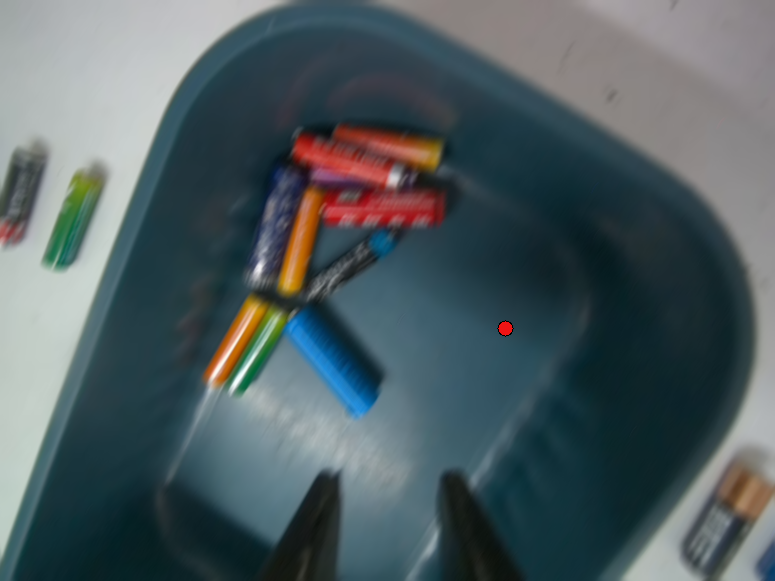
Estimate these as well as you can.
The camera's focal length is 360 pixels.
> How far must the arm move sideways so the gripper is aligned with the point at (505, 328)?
I need to move sideways to line up with the point at (505, 328), and the move is 52 mm right.
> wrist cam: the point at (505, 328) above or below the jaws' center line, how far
Relative to where the jaws point in the wrist view, the point at (505, 328) is 4 mm up.
